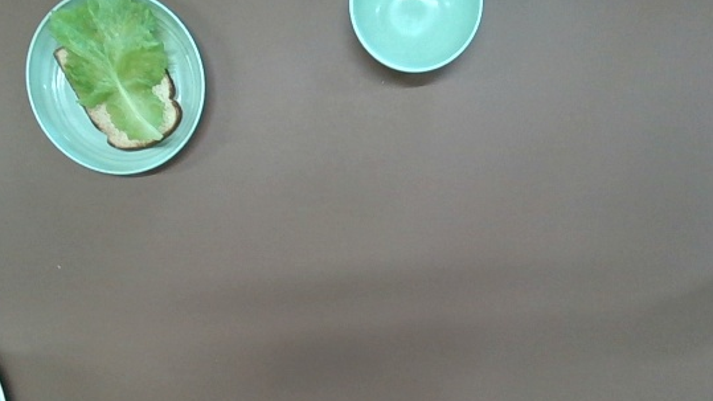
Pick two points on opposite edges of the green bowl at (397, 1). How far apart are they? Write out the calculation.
Physical size ≈ 13.5 cm
Edge pixels: (349, 1), (482, 1)
Apparent size = 482 - 349 = 133 px
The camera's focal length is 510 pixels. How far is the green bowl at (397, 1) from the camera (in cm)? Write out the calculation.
Distance from the camera = focal length · physical size / apparent size = 510 · 13.5 / 133 = 51.8 cm
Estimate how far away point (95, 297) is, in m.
0.63
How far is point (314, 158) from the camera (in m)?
0.59
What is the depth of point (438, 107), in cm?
58.2
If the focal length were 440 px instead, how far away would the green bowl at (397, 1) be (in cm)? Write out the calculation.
Distance from the camera = focal length · physical size / apparent size = 440 · 13.5 / 133 = 44.7 cm
